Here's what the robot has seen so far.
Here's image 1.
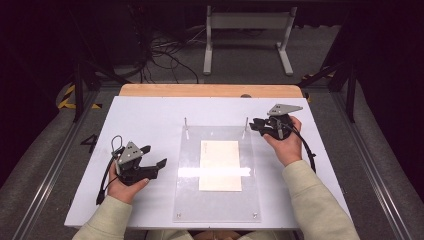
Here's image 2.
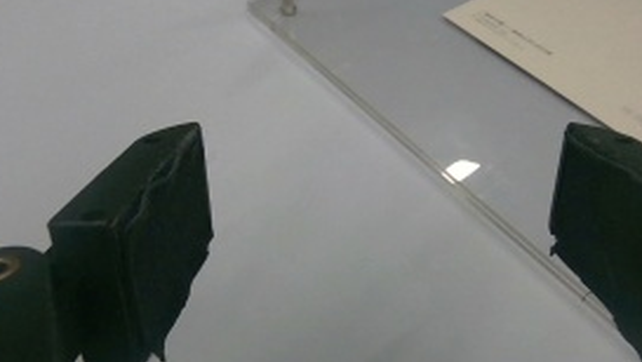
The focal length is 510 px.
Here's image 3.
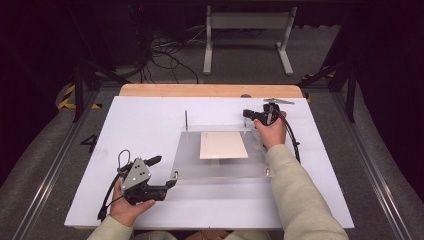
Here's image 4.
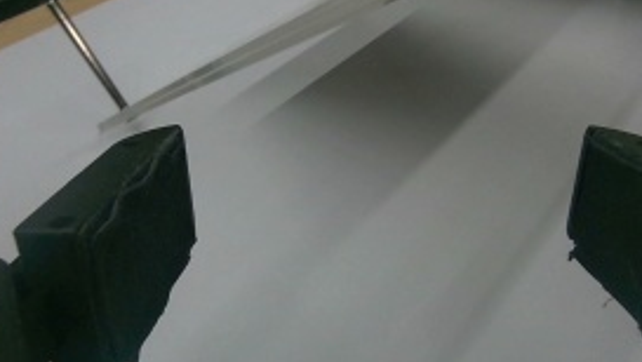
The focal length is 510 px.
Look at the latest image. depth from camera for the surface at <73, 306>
0.072 metres.
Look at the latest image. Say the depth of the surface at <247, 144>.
0.265 metres.
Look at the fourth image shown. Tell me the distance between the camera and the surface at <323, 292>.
0.195 metres.
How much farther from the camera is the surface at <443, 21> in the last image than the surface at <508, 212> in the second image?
0.161 metres.
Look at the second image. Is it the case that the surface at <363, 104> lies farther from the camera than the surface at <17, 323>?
Yes.
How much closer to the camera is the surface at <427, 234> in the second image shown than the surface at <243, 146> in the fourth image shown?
0.097 metres.
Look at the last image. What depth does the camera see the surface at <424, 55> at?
0.307 metres.
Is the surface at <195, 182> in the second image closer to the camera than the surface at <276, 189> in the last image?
Yes.
